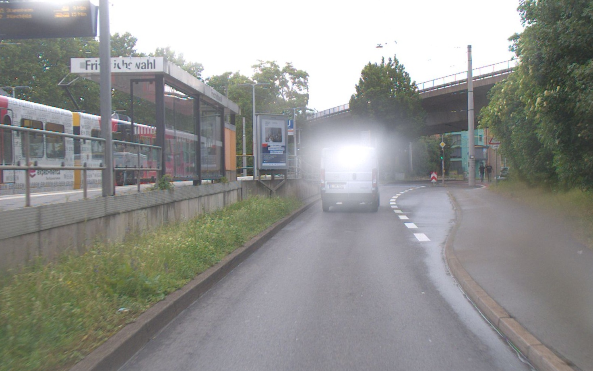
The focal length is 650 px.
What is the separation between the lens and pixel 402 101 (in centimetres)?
6404

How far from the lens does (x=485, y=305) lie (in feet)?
23.5

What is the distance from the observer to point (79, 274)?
7.06 metres

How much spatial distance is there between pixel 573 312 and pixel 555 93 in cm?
963

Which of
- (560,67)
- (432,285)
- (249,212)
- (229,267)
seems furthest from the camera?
(249,212)

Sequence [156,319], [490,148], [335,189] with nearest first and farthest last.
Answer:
[156,319] → [335,189] → [490,148]

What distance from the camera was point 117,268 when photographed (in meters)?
7.25

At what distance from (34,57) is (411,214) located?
129ft

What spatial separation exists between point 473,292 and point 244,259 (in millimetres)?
4288

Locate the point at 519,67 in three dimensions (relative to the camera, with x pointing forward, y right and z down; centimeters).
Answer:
(1693, 588, -297)

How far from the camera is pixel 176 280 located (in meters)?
7.67

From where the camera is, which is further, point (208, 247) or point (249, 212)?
point (249, 212)

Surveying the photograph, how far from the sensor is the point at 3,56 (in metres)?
48.7

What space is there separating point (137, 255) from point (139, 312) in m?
1.55

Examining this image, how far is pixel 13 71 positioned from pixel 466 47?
3676 cm

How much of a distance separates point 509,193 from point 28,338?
26.6 metres

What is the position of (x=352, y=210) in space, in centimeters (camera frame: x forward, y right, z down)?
(2351, 201, 85)

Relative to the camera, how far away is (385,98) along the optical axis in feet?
207

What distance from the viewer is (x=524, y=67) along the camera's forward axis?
17.0 m

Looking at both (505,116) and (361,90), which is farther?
(361,90)

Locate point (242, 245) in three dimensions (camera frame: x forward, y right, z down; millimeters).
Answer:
(11760, -962, 1024)

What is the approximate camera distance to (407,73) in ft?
224
